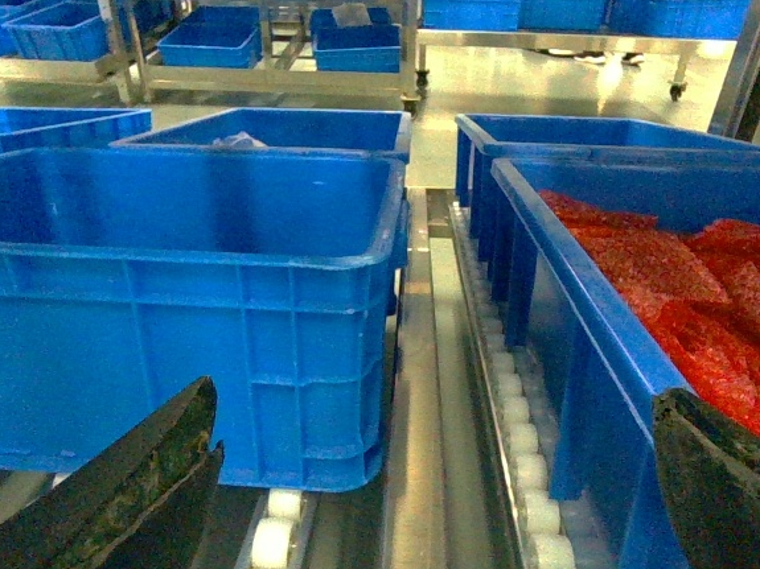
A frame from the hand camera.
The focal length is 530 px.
**Question:** Give the along-axis distance from the fingertip plane to the box at (177,302). Report lengths in centimeters. Round it. Tell me briefly.
**Answer:** Looks like 17 cm.

**Question:** Relative to where the hand is now, is the box at (177,302) left or right? Tell me briefly.
**Answer:** left

**Question:** side-to-side offset of the roller rail at (513,395) from fingertips
Report lengths in centimeters. Round it. Tell me briefly.
**Answer:** Looks like 10 cm to the right.

**Question:** How far past the fingertips, in the pointing direction, is the roller rail at (513,395) in centimeters? Round it. Tell me briefly.
**Answer:** 28 cm forward.

